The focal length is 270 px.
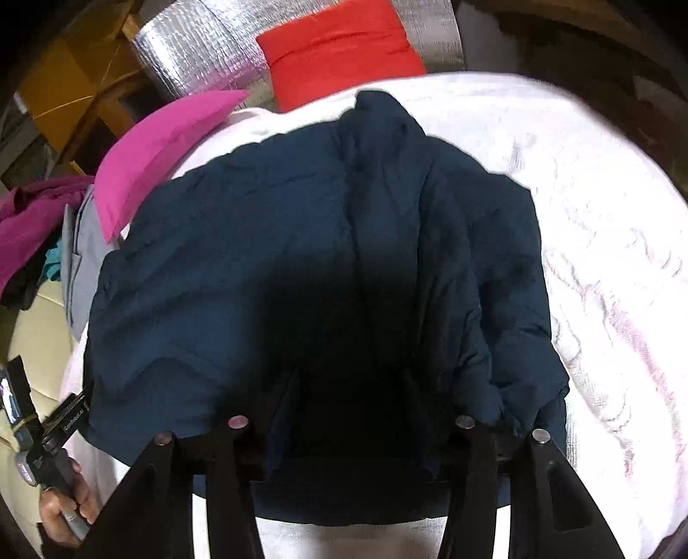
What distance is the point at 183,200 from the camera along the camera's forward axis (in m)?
0.198

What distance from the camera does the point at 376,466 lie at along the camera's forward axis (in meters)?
0.103

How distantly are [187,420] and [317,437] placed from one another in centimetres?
7.3

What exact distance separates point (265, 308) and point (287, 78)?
2.201 ft

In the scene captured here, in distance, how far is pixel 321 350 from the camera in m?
0.133

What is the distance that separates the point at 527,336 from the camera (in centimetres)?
10.2

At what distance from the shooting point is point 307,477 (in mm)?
103

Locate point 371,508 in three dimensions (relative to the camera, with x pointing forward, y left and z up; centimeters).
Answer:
(9.5, -1.1, -9.5)

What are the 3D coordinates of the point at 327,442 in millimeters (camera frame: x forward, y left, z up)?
(114, 10, -67)

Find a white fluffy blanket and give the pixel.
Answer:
(602, 215)

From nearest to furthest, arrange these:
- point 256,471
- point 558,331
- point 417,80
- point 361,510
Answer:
1. point 256,471
2. point 361,510
3. point 558,331
4. point 417,80

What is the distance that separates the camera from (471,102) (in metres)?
0.275

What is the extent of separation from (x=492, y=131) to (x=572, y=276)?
206mm

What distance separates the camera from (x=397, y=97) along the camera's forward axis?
33.6 centimetres

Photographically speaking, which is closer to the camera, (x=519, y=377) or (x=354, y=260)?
(x=519, y=377)

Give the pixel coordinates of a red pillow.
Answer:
(336,47)

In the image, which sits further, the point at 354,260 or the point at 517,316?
the point at 354,260

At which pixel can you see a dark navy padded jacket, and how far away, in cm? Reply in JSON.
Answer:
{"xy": [258, 280], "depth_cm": 15.1}

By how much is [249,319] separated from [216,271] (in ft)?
0.150

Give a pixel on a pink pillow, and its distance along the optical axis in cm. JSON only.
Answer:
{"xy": [159, 151], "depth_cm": 36.4}

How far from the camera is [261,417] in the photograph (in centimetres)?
8.0
